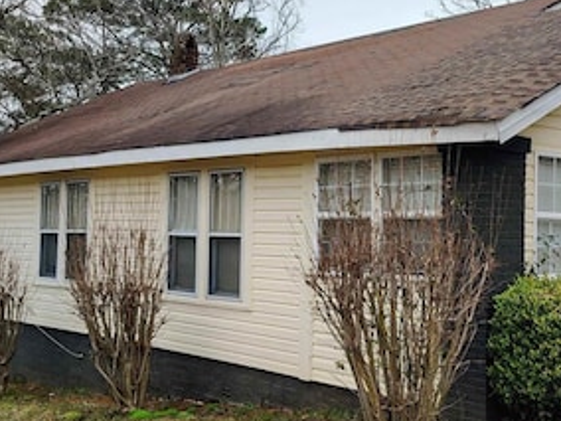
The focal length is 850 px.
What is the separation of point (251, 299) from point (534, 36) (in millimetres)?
4312

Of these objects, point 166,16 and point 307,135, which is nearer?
point 307,135

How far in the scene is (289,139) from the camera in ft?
27.9

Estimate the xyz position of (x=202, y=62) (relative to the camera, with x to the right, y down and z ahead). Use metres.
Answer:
(-2.63, -5.11, 30.02)

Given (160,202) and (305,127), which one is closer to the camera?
(305,127)

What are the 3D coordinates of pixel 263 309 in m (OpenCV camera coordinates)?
(-0.17, 1.08, 9.52)

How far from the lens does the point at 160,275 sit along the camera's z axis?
34.3 feet

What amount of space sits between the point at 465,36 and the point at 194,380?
5435mm

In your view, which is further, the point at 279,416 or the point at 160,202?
the point at 160,202

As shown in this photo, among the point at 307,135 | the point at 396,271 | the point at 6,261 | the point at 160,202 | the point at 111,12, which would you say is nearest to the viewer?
the point at 396,271

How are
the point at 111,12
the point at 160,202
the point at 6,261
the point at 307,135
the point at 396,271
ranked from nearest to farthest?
the point at 396,271
the point at 307,135
the point at 160,202
the point at 6,261
the point at 111,12

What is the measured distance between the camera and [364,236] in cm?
634

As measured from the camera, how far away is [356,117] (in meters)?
8.06

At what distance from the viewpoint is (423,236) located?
706 centimetres

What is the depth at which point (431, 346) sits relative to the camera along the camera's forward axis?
6.24 m

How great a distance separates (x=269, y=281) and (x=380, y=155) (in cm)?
216

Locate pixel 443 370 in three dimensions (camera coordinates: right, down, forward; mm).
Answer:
(1239, 1221, 6435)

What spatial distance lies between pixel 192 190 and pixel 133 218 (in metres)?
1.15

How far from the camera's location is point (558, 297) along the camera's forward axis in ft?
22.6

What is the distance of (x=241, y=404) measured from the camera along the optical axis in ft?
32.5

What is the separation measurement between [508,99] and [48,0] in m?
24.0

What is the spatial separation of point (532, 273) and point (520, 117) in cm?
155

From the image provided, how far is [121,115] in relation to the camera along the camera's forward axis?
48.6ft
